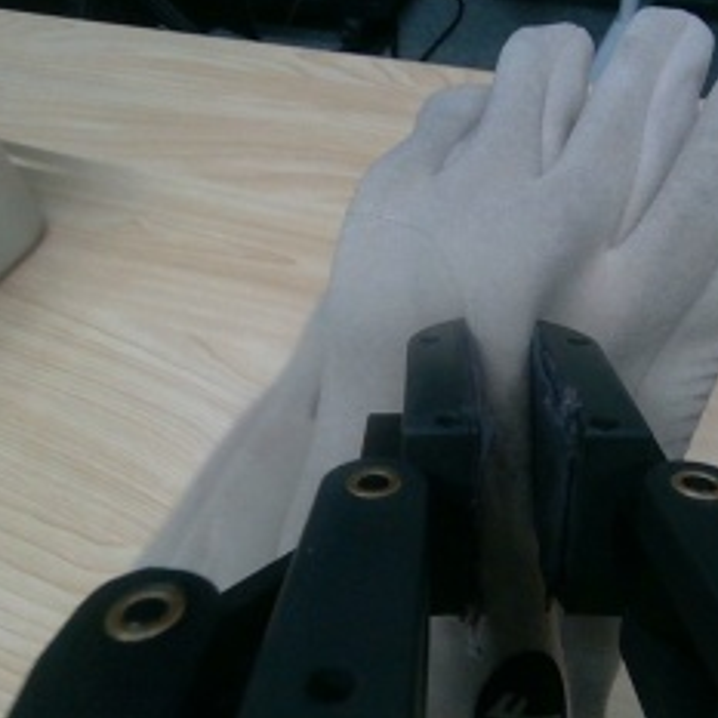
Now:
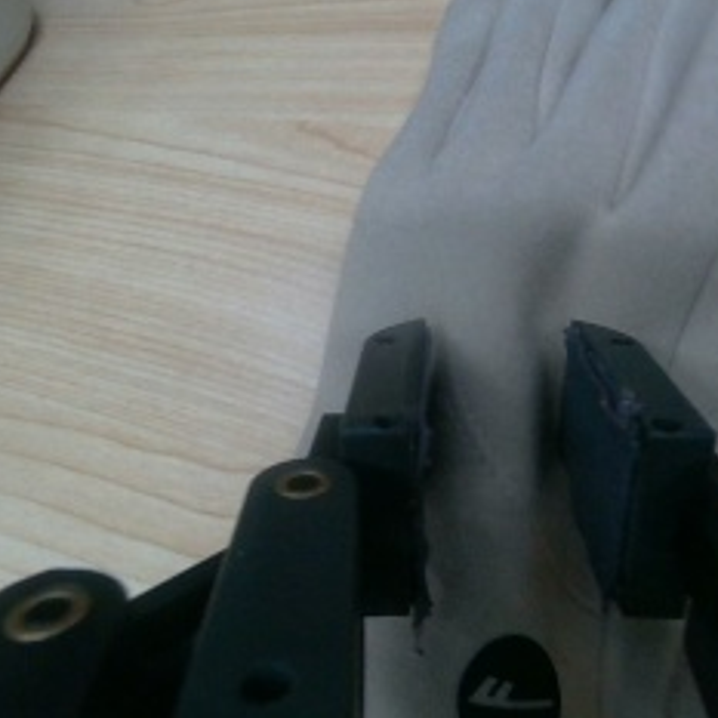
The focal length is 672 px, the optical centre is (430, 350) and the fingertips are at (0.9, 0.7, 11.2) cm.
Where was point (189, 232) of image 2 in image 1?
[109, 394]
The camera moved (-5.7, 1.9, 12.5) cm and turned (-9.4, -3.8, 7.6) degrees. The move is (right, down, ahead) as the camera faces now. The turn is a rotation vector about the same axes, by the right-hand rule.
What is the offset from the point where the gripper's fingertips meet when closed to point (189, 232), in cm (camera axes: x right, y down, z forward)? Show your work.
Match in image 1: (109, 394)
Lens distortion: small
Without the rotation = (109, 394) rotated by (9.4, 3.8, -7.6) degrees = (164, 322)
Disparity in y = 322 - 232 = 90 px
Pixels from centre = 322 - 350 = -28 px
Depth = (focal length * move down - pixels from centre * move ahead) / disparity = (672 * 1.9 - (-28) * 12.5) / 90 = (1276.8 - (-350)) / 90 = 1626.8 / 90 = 18.1 cm
Right of the camera = (x - centre x) * depth / focal length = (189 - 430) * 18.1 / 672 = -6.5 cm
Down from the camera = (y - centre y) * depth / focal length = (232 - 350) * 18.1 / 672 = -3.2 cm
From the fingertips = (right, down, depth) - fingertips = (-6.5, -3.2, 18.1) - (0.9, 0.7, 11.2) = (-7.4, -3.9, 6.9) cm
Would the fingertips close on that exact spot? no
